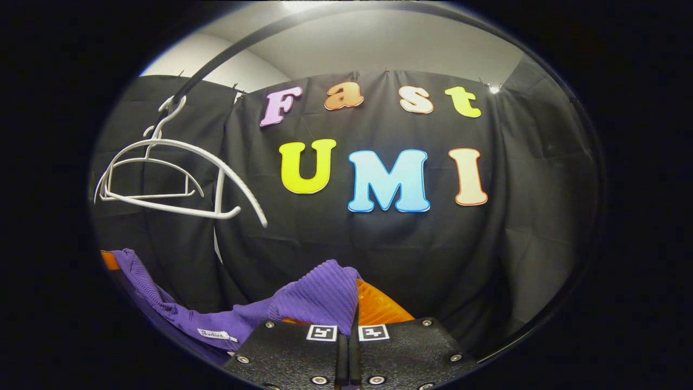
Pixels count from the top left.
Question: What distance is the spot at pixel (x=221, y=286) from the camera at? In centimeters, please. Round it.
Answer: approximately 80 centimeters

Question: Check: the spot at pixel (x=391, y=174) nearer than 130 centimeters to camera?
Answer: yes

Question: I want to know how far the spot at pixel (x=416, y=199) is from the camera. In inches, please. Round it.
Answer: approximately 27 inches

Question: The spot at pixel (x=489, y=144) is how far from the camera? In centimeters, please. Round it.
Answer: approximately 59 centimeters

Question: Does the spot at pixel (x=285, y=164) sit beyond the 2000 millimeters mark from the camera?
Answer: no

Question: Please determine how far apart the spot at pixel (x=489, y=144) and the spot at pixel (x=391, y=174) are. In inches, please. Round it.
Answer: approximately 22 inches

